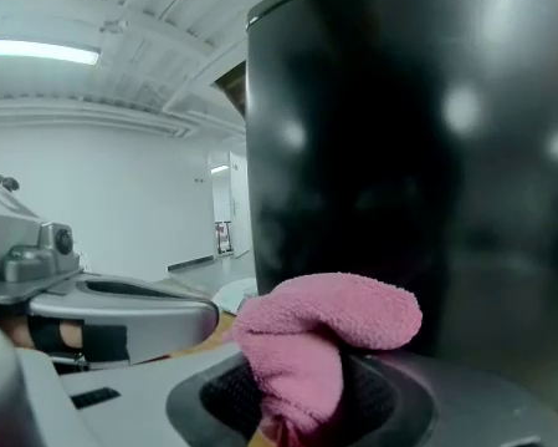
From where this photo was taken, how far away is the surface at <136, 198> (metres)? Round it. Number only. 2.5
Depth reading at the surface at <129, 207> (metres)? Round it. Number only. 2.4
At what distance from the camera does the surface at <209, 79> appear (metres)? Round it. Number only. 1.9
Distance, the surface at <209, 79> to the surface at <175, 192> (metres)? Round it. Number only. 1.9
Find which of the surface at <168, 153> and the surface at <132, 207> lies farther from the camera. surface at <168, 153>
